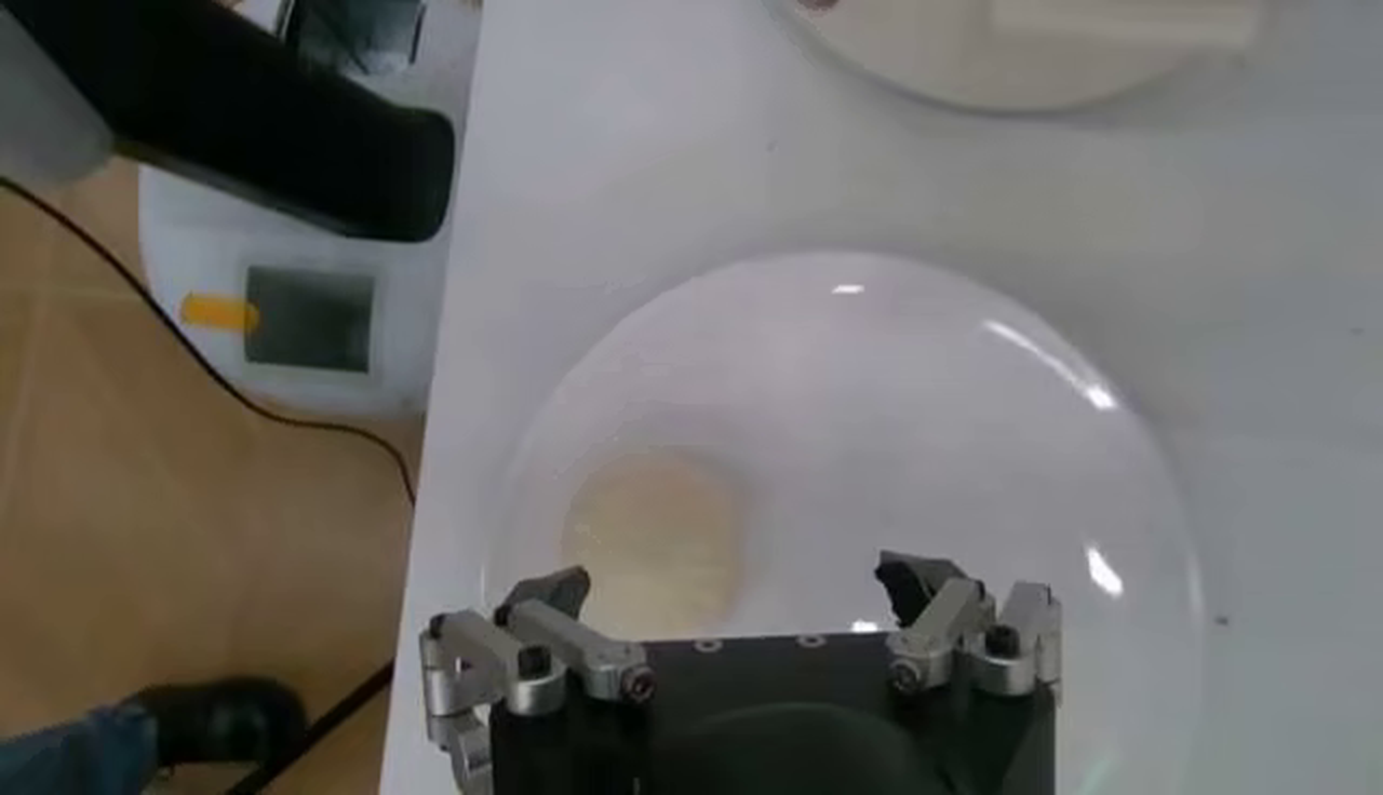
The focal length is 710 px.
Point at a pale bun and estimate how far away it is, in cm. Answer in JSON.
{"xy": [653, 530], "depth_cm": 33.0}
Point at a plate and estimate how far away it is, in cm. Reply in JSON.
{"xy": [1016, 433], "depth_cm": 33.1}
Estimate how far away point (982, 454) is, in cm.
33.3
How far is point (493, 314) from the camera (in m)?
0.349
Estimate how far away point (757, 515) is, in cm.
33.5
